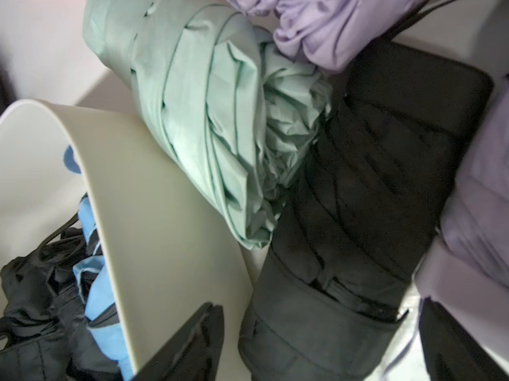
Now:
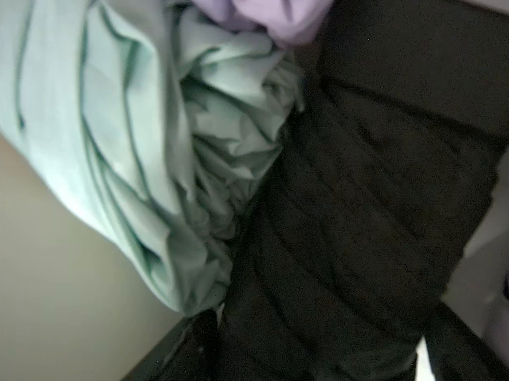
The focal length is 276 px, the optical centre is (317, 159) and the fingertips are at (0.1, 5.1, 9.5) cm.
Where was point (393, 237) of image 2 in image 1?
[383, 189]
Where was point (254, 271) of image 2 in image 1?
[291, 216]
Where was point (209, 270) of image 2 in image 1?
[260, 216]
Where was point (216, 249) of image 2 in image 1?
[265, 203]
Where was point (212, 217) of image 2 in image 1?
[267, 176]
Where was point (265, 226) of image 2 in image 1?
[301, 185]
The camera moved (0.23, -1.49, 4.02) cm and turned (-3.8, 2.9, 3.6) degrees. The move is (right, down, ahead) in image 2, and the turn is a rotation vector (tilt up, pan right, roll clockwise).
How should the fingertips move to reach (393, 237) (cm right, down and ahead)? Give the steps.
Same point in image 1: (383, 189)
Lens distortion: small
With the camera's turn undone = (383, 189) rotated by (3.8, -2.9, -3.6) degrees = (369, 167)
Disparity in y = 167 - 237 = -70 px
Pixels from centre = 167 - 159 = 8 px
Depth = (focal length * move down - pixels from centre * move ahead) / disparity = (276 * (-1.49) - 8 * 4.02) / (-70) = (-411.24 - 32.16) / (-70) = -443.4 / (-70) = 6.3 cm
Right of the camera = (x - centre x) * depth / focal length = (393 - 317) * 6.3 / 276 = 1.7 cm
Down from the camera = (y - centre y) * depth / focal length = (237 - 159) * 6.3 / 276 = 1.8 cm
Offset = (right, down, depth) - fingertips = (1.7, 1.8, 6.3) - (0.1, 5.1, 9.5) = (1.6, -3.3, -3.2) cm
Is that point where the fingertips would close? no
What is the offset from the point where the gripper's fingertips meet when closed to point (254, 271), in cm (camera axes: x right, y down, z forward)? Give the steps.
Same point in image 1: (291, 216)
Lens distortion: small
With the camera's turn undone = (291, 216) rotated by (3.8, -2.9, -3.6) degrees = (280, 199)
Disparity in y = 199 - 271 = -72 px
Pixels from centre = 199 - 159 = 40 px
Depth = (focal length * move down - pixels from centre * move ahead) / disparity = (276 * (-1.49) - 40 * 4.02) / (-72) = (-411.24 - 160.8) / (-72) = -572.04 / (-72) = 7.9 cm
Right of the camera ≈ -1.8 cm
Down from the camera ≈ 3.0 cm
Offset = (right, down, depth) - fingertips = (-1.8, 3.0, 7.9) - (0.1, 5.1, 9.5) = (-1.9, -2.1, -1.6) cm
Is that point where the fingertips would close? no
